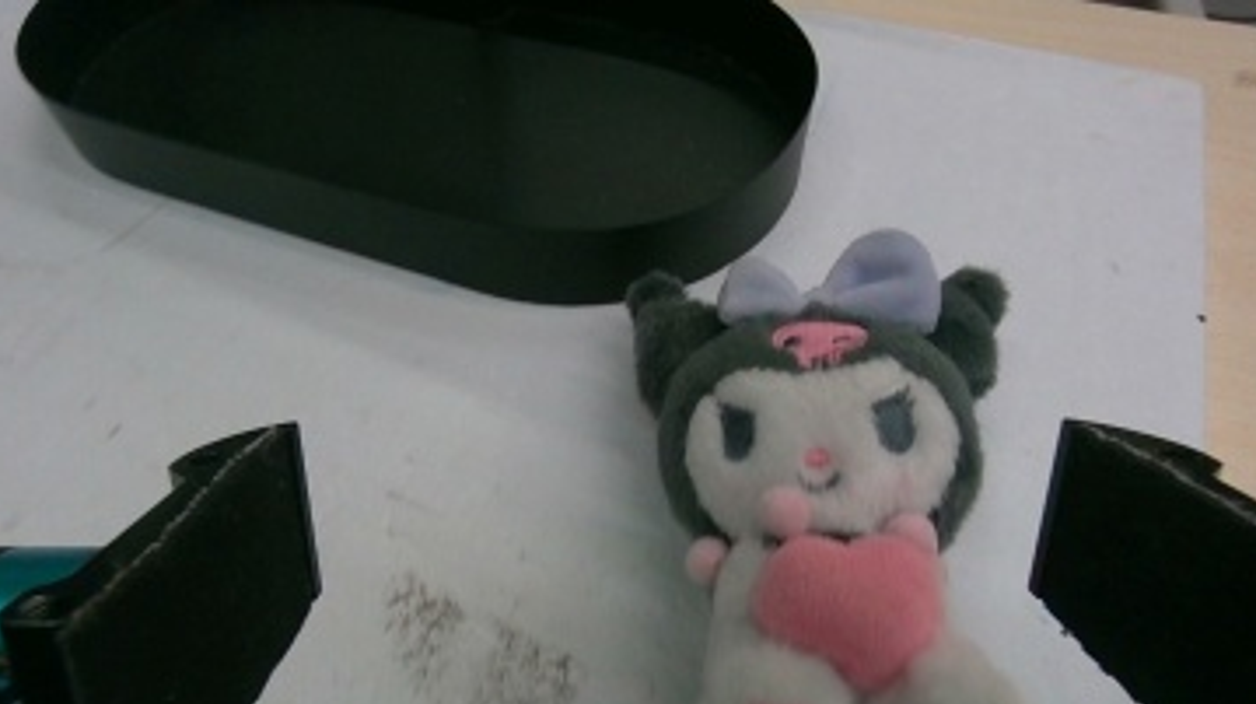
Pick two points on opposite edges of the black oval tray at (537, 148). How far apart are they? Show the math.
Actual size ≈ 24.3 cm
Edge pixels: (82, 152), (799, 152)
Size in the image = 799 - 82 = 717 px
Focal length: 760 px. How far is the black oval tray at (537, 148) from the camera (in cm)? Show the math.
Depth = focal length * actual size / size in the image = 760 * 24.3 / 717 = 25.8 cm
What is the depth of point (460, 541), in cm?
18.6
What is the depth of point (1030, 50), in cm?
29.4
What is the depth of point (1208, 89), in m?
0.302
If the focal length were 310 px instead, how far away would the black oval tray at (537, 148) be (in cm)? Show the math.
Depth = focal length * actual size / size in the image = 310 * 24.3 / 717 = 10.5 cm
